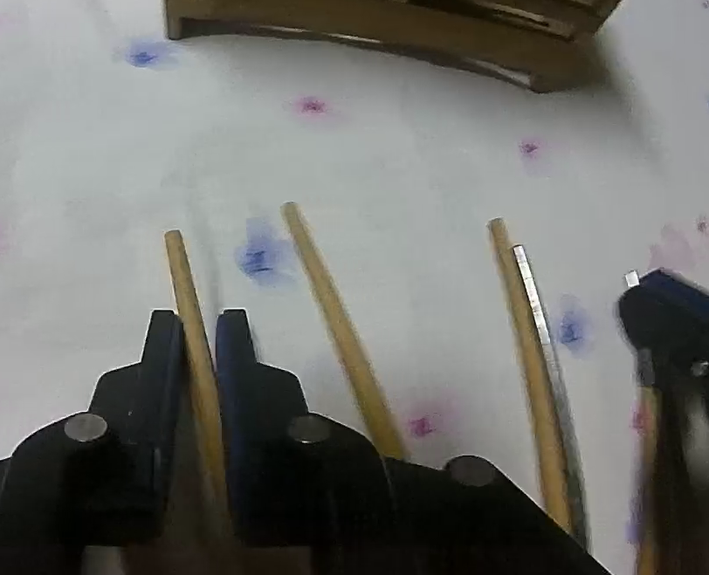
Tell me the distance between the camera and point (554, 266).
around 163 millimeters
Tell me the distance between the camera and point (437, 51).
around 172 millimeters
For this image, determine the depth of point (545, 441).
around 146 millimeters
What's the range from the camera to point (407, 411)?
around 136 millimeters
What's the as-the-crow-flies distance from point (545, 441) to point (407, 411)?
around 46 millimeters
